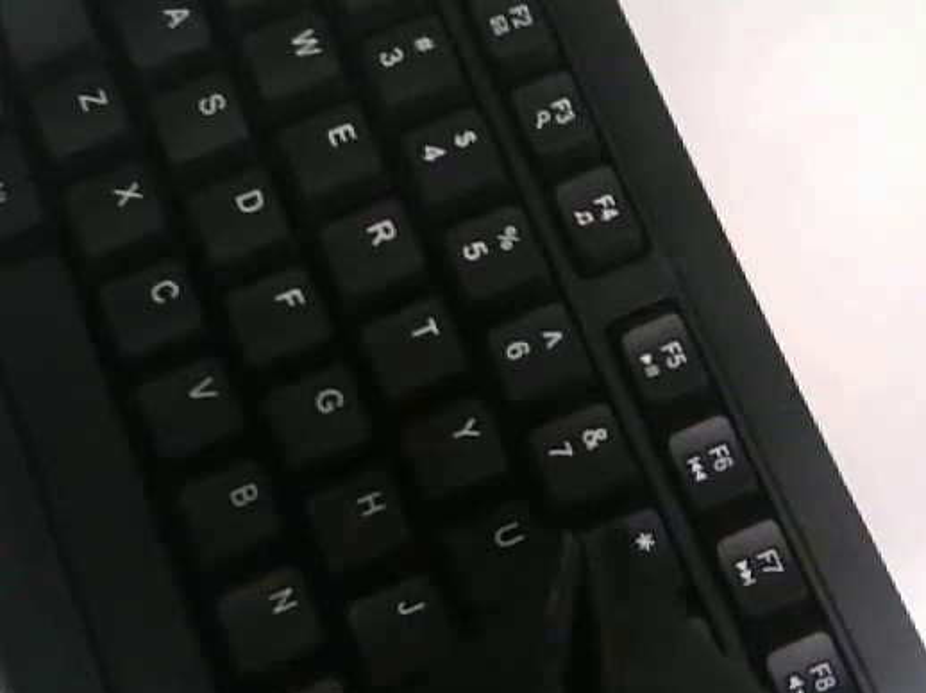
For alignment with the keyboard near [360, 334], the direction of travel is left.
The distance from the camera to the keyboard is 14.9cm.
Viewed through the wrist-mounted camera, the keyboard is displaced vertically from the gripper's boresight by 3.0cm up.
